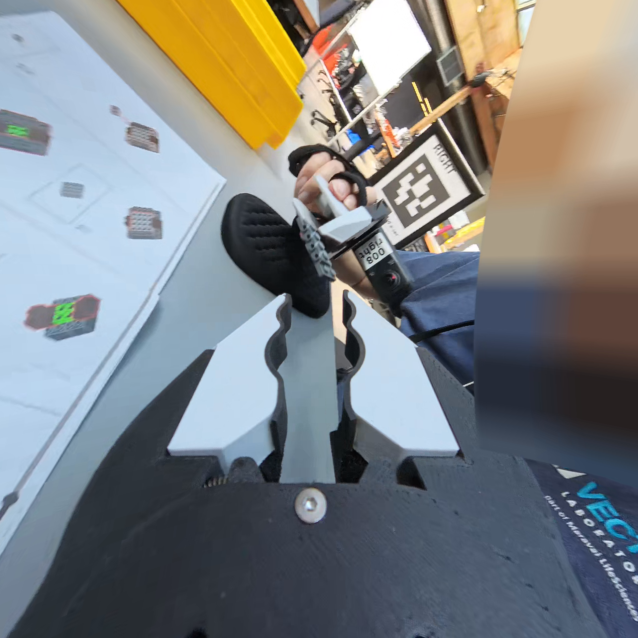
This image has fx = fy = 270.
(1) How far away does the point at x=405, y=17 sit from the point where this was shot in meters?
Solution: 2.873 metres
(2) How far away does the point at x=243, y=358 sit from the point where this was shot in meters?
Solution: 0.090 metres
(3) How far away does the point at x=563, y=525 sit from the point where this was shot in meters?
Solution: 0.225 metres
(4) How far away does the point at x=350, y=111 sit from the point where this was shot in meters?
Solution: 3.625 metres
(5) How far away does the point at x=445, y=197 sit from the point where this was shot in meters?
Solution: 0.777 metres
